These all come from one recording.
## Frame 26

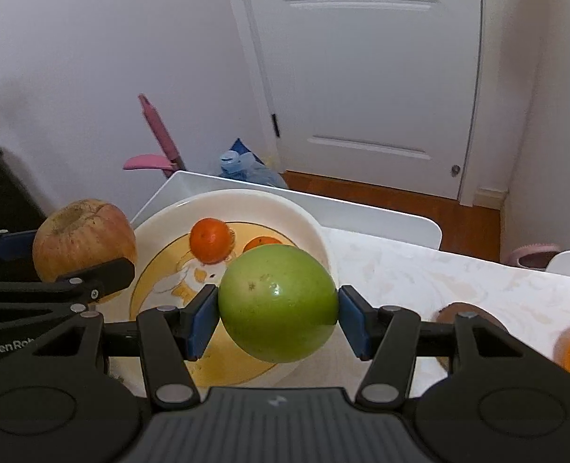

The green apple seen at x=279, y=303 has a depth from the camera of 12 centimeters.
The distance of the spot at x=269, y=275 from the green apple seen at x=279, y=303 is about 1 centimeter.
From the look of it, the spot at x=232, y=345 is 26 centimeters from the camera.
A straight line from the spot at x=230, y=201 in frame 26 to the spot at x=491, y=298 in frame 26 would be 25 centimeters long.
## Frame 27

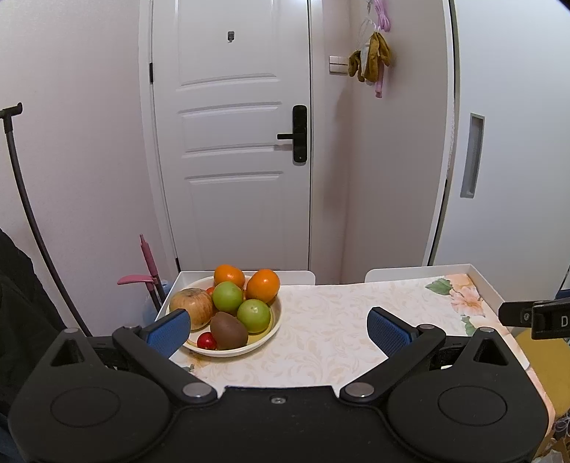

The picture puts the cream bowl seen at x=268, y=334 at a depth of 39 centimeters.
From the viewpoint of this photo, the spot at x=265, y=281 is 45 centimeters away.
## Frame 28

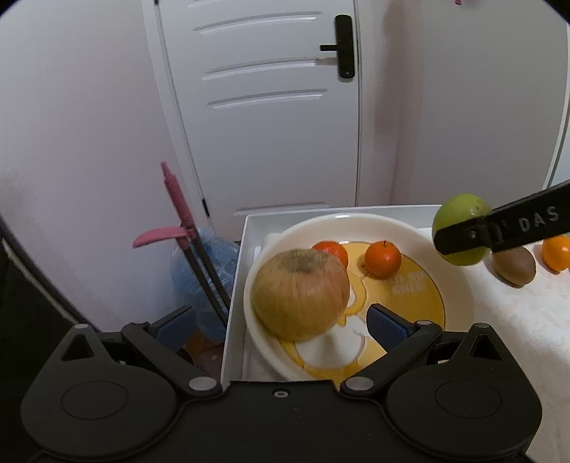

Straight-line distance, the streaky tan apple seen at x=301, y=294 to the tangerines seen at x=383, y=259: 11 centimeters.
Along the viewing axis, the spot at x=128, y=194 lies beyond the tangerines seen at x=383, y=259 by 52 centimeters.
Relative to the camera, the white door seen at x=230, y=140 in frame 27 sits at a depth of 126 centimeters.
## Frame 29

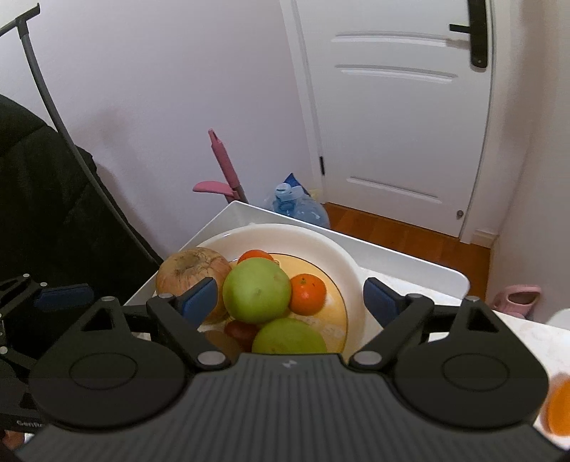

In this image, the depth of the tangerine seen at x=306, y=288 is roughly 22 centimeters.
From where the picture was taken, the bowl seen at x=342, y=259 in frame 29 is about 23 centimeters away.
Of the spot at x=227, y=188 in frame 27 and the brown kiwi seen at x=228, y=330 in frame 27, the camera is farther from the spot at x=227, y=188 in frame 27.
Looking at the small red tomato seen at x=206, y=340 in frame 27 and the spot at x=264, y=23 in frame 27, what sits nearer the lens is the small red tomato seen at x=206, y=340 in frame 27.
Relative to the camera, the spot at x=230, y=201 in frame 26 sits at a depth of 33 centimeters.
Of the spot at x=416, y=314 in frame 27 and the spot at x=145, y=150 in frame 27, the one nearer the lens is the spot at x=416, y=314 in frame 27.
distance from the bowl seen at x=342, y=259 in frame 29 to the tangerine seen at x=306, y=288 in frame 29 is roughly 4 centimeters
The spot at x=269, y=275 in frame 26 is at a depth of 12 centimeters.
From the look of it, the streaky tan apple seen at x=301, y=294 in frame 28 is 17 centimeters from the camera.
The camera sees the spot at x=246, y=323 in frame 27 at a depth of 41 centimeters.
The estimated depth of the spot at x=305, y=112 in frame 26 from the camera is 129 centimeters.
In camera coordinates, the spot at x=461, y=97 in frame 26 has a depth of 97 centimeters.
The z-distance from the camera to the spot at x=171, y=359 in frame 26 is 7 centimeters.
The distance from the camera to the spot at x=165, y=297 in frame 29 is 9 centimeters.
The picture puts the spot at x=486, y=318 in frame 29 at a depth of 7 centimeters.
